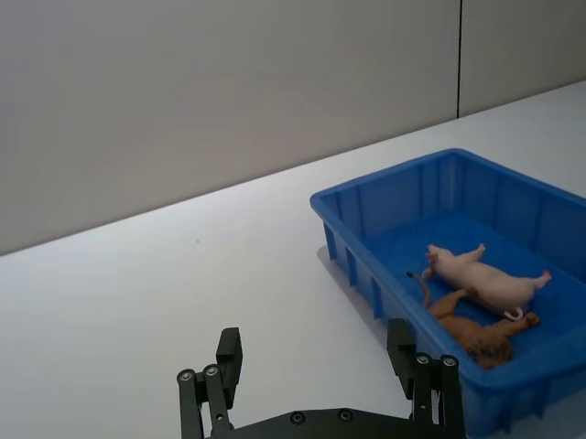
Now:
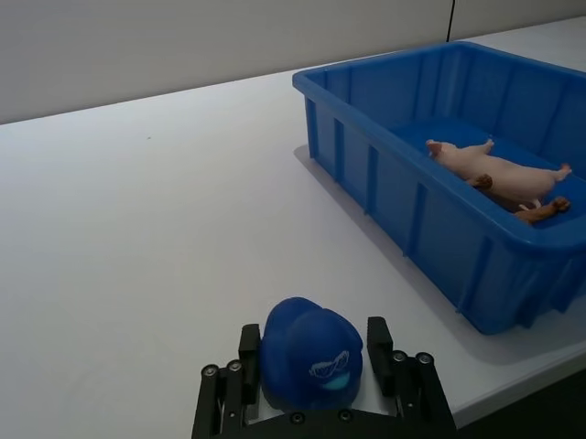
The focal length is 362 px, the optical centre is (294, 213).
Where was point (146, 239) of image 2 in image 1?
[200, 347]
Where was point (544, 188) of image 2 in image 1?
[525, 297]
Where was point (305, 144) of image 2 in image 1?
[326, 246]
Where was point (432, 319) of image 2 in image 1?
hidden
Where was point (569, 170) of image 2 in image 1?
[548, 277]
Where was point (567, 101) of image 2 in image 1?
[545, 210]
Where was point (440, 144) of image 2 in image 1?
[438, 253]
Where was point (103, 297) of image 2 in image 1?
[172, 404]
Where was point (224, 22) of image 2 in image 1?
[255, 130]
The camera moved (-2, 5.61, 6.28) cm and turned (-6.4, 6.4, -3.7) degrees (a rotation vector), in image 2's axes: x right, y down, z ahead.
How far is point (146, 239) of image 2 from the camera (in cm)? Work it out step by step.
Match in image 1: (200, 347)
Lens distortion: small
Corrected for the turn = (200, 347) rotated by (6.4, -6.4, 3.7) degrees = (152, 299)
Disparity in y = 299 - 239 = 60 px
Pixels from centre = 299 - 213 = 86 px
Depth = (focal length * move down - pixels from centre * move ahead) / disparity = (362 * 5.61 - 86 * 6.28) / 60 = (2030.82 - 540.08) / 60 = 1490.74 / 60 = 24.8 cm
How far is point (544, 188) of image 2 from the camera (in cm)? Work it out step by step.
Match in image 1: (525, 297)
Lens distortion: small
Corrected for the turn = (525, 297) rotated by (6.4, -6.4, 3.7) degrees = (464, 264)
Disparity in x = 464 - 544 = -80 px
Pixels from centre = 464 - 294 = 170 px
Depth = (focal length * move right - pixels from centre * move ahead) / disparity = (362 * (-2) - 170 * 6.28) / (-80) = (-724 - 1067.6) / (-80) = -1791.6 / (-80) = 22.4 cm
